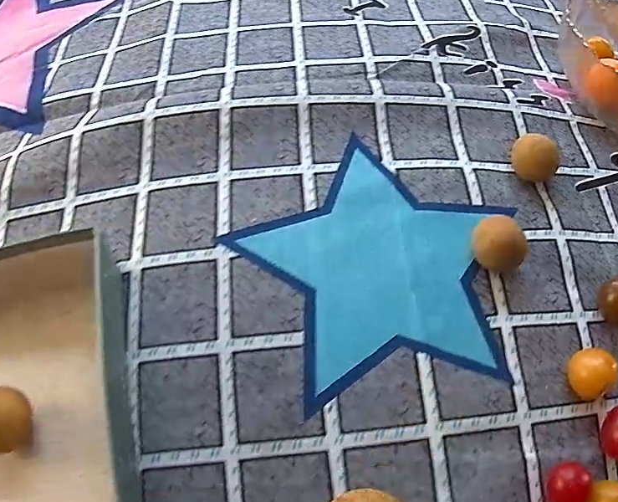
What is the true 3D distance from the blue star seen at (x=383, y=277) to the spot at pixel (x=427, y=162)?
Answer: 7.2 centimeters.
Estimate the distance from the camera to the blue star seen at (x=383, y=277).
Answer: 22.2 centimeters.
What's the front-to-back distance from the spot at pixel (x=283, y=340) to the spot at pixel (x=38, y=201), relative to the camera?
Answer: 3.6 centimeters.
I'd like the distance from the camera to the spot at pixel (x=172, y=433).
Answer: 18.7 centimeters.
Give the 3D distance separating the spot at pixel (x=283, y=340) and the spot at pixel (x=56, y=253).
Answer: 10.3 centimeters.
